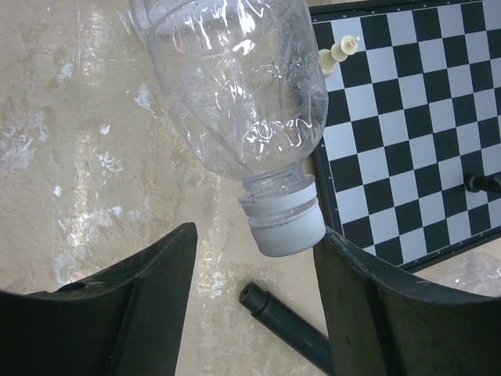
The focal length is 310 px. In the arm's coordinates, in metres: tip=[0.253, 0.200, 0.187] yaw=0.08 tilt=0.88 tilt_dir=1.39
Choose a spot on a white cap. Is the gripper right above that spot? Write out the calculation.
White cap: at (280, 235)
Spot straight below the gripper: (253, 229)
Offset right in the picture ≈ 0.000 m
Offset up in the picture ≈ 0.004 m
Picture right, in the arm's axes = (cos(yaw), sin(yaw)) = (cos(0.08), sin(0.08)) = (0.997, 0.080)
Picture up, in the arm's axes = (-sin(yaw), cos(yaw)) = (-0.080, 0.997)
Move = offset right × picture right + offset up × picture up = 0.000 × (0.997, 0.080) + 0.004 × (-0.080, 0.997) = (0.000, 0.004) m
New position = tip + move = (0.253, 0.200) + (0.000, 0.004) = (0.253, 0.204) m
Length of the move = √(0.000² + 0.004²) = 0.004 m
Lined up (within 0.02 m)? 0.004 < 0.02, so yes
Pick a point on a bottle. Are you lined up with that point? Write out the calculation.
Bottle: at (236, 62)
Spot straight below the gripper: (253, 229)
Offset right in the picture ≈ -0.019 m
Offset up in the picture ≈ 0.062 m
Picture right, in the arm's axes = (cos(yaw), sin(yaw)) = (cos(0.08), sin(0.08)) = (0.997, 0.080)
Picture up, in the arm's axes = (-sin(yaw), cos(yaw)) = (-0.080, 0.997)
Move = offset right × picture right + offset up × picture up = -0.019 × (0.997, 0.080) + 0.062 × (-0.080, 0.997) = (-0.024, 0.060) m
New position = tip + move = (0.253, 0.200) + (-0.024, 0.060) = (0.229, 0.260) m
Length of the move = √((-0.024)² + 0.060²) = 0.065 m
Lined up (within 0.02 m)? 0.065 ≥ 0.02, so no
